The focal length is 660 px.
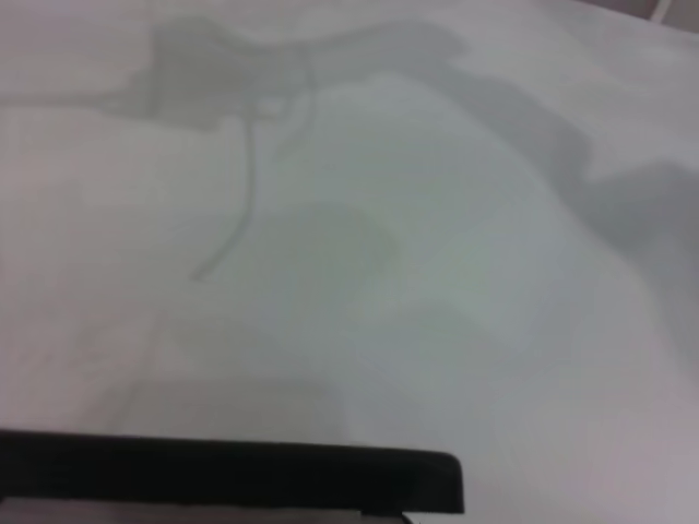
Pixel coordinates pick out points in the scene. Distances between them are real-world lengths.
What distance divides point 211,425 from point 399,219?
0.535 feet

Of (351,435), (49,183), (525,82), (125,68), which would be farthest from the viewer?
(525,82)

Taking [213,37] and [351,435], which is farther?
[213,37]

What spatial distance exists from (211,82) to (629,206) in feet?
0.915

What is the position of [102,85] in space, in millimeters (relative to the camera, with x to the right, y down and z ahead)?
(-145, -108, 405)

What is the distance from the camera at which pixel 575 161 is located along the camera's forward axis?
1.486ft

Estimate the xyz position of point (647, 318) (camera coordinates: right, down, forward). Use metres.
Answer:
(0.162, 0.029, 0.357)

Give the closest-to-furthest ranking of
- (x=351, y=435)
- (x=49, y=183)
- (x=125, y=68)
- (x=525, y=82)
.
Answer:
1. (x=351, y=435)
2. (x=49, y=183)
3. (x=125, y=68)
4. (x=525, y=82)

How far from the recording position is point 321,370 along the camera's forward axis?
0.292 metres

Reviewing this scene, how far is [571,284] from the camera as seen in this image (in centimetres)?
36.7

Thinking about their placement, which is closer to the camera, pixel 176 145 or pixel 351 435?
pixel 351 435

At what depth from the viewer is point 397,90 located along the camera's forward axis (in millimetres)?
479

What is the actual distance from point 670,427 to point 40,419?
10.53 inches

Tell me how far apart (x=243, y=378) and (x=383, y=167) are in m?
0.178

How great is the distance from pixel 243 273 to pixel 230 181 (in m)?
0.068

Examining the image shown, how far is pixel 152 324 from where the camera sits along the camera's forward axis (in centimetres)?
29.2

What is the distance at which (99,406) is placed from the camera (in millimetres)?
261

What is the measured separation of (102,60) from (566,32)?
40.0 centimetres

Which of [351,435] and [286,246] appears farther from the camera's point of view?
[286,246]

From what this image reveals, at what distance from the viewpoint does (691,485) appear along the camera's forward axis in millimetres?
283

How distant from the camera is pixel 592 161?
456 mm

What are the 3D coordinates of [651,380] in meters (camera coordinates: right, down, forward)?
(0.149, 0.056, 0.325)

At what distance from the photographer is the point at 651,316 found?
14.15 inches
